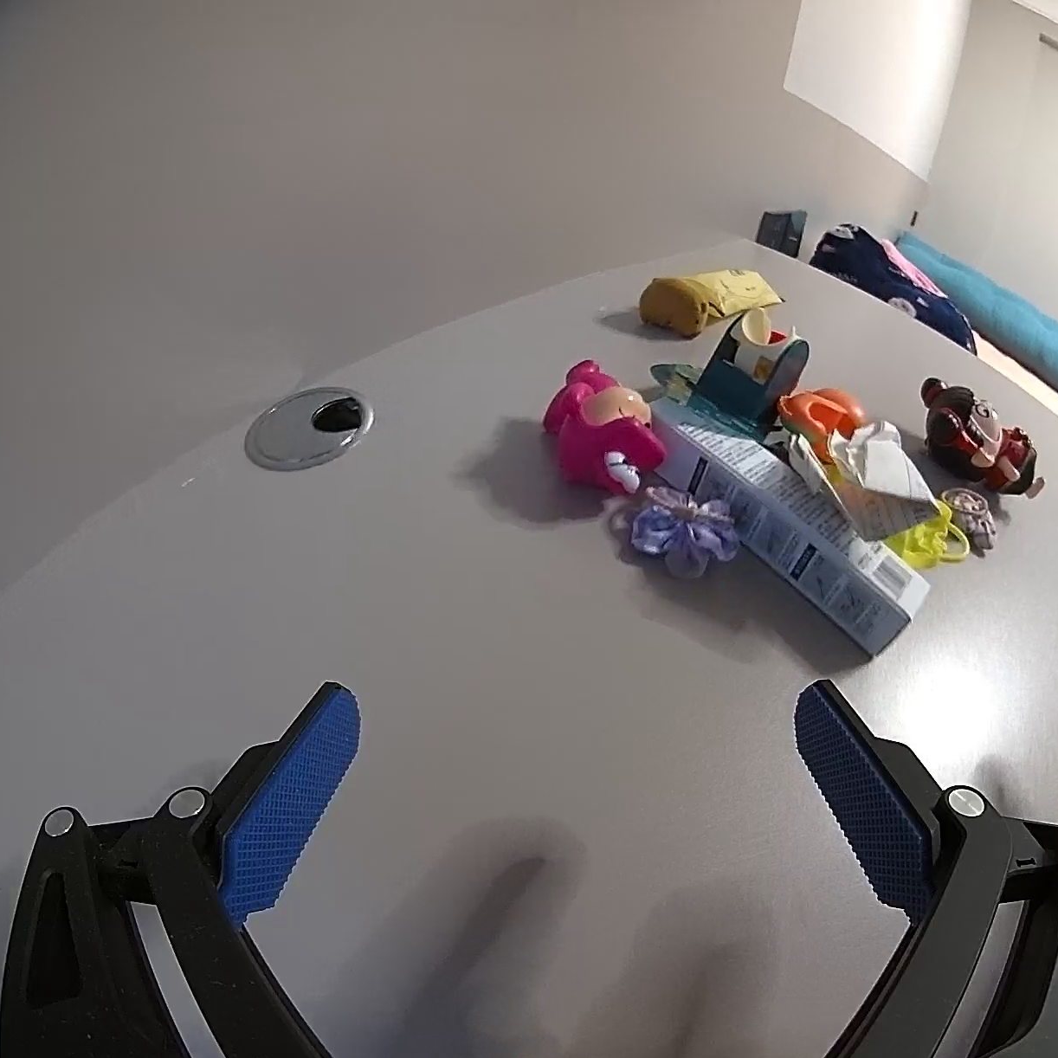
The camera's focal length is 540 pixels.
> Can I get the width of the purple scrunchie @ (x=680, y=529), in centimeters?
4.2 cm
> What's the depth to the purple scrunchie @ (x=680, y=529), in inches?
7.8 in
